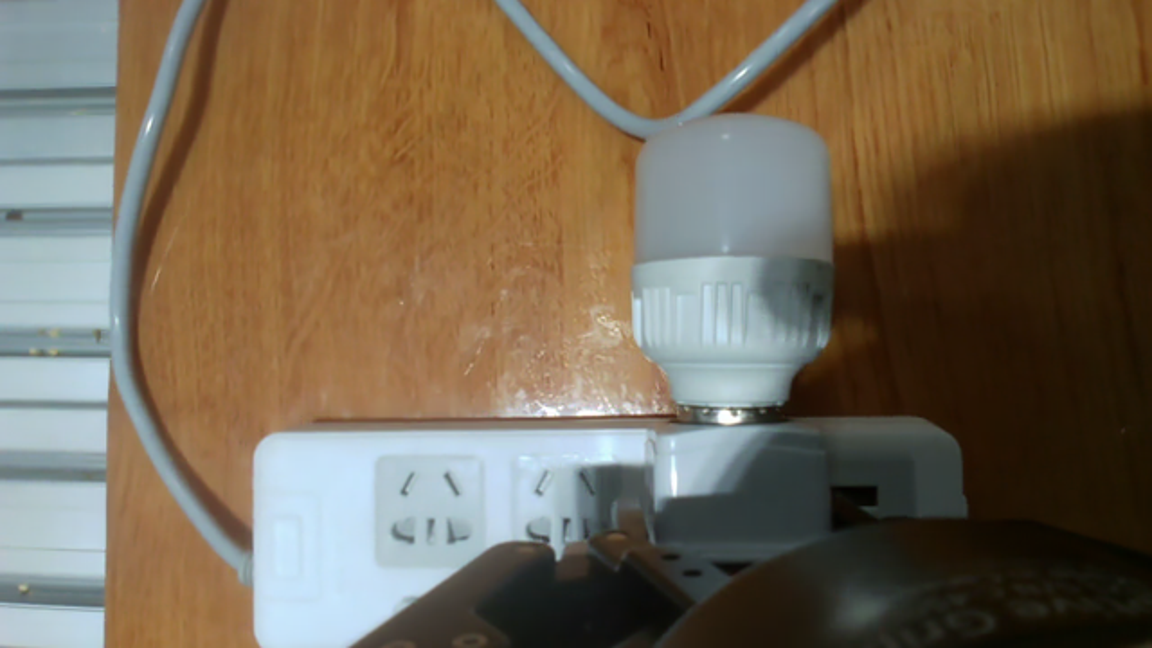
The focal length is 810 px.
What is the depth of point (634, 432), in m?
0.244
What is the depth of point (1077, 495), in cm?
26.1
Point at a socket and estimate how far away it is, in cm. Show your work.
Position in the image: (429, 486)
Opposite edges: (431, 456), (431, 566)
Apparent size = 566 - 456 = 110 px
Physical size ≈ 3.3 cm
Distance = focal length · physical size / apparent size = 810 · 3.3 / 110 = 24.3 cm
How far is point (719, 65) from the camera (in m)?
0.278
